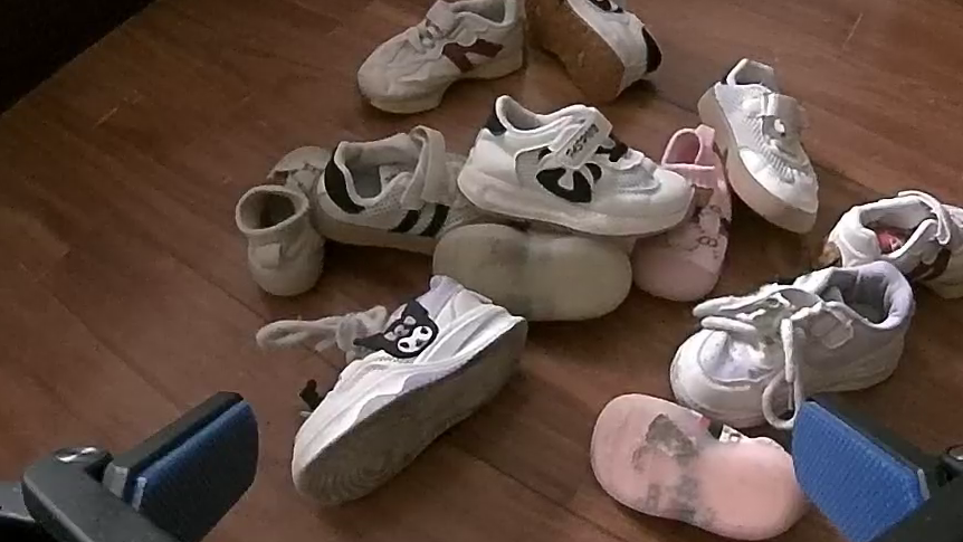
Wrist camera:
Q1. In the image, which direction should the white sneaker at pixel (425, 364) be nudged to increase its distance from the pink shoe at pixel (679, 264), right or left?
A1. left

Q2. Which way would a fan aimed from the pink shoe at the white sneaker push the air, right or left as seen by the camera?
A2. left

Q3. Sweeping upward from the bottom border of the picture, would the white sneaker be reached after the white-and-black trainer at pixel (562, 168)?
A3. no

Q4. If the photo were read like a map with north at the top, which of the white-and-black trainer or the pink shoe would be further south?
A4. the pink shoe

